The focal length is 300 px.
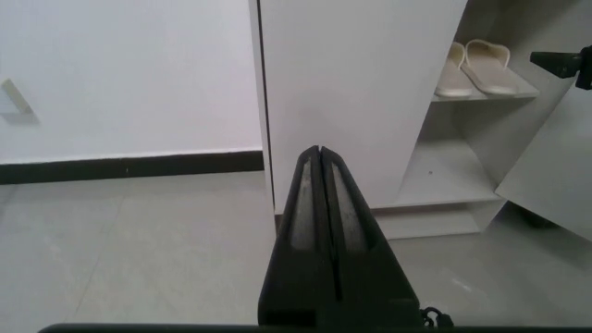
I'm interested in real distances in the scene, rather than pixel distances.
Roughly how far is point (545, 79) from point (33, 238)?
985 mm

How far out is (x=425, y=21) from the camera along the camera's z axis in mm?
328

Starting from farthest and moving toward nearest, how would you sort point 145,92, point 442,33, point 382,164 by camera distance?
point 145,92
point 382,164
point 442,33

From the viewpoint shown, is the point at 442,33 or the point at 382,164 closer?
the point at 442,33

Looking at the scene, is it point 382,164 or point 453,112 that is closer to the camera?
point 382,164

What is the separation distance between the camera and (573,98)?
1.355 ft

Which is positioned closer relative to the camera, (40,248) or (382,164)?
(382,164)

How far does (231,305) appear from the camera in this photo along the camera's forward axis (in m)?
0.550

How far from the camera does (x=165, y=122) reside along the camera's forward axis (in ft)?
2.122

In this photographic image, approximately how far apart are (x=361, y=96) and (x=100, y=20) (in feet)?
1.523

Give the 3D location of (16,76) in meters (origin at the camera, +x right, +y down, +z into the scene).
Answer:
(-0.521, -0.172, 0.557)

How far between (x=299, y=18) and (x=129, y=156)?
0.556 metres

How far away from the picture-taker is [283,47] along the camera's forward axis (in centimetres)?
33.2

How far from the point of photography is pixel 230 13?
51.7 centimetres

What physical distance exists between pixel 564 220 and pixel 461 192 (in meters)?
0.161

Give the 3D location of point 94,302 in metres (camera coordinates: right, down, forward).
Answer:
(-0.368, 0.244, 0.545)

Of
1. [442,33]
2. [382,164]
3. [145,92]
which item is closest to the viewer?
[442,33]

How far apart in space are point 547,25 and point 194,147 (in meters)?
0.677

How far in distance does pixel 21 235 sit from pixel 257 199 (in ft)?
1.653

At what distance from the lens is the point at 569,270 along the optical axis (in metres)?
0.620

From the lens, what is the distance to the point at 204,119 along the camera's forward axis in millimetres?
651

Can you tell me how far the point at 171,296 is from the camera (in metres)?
0.557

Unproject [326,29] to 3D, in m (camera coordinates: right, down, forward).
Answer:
(0.033, -0.150, 0.323)
